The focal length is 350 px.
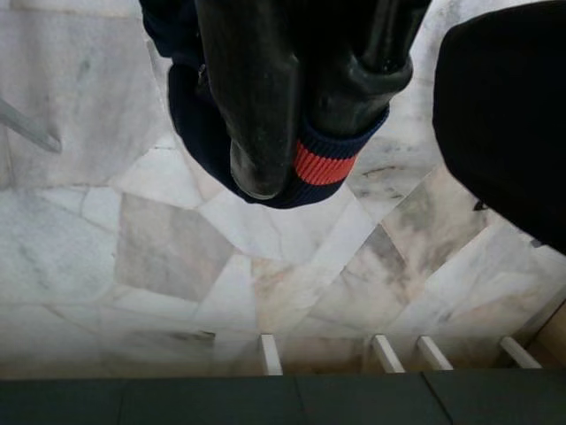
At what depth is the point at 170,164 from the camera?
0.751 metres

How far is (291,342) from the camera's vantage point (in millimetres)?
1114

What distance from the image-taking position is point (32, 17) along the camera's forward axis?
1.873 feet

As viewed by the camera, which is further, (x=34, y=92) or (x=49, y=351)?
(x=49, y=351)

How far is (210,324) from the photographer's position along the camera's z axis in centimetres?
100.4

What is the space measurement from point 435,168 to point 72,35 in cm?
84.2

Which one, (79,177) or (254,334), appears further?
(254,334)

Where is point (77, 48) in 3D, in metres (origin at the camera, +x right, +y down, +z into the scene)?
(-0.353, -0.292, 0.604)

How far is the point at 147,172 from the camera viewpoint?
0.750 meters

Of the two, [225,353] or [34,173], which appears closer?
[34,173]

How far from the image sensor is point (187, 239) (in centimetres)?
85.7

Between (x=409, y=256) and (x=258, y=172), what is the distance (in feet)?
3.459

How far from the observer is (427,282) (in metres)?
1.126

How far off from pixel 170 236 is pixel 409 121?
2.073ft

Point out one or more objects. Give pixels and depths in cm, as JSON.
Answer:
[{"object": "marble floor", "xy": [292, 275], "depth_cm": 98.2}]

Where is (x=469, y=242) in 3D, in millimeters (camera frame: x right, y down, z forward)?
(577, 75, 1080)

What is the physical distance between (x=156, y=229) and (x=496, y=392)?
1.026 metres

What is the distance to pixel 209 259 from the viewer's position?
2.944 ft
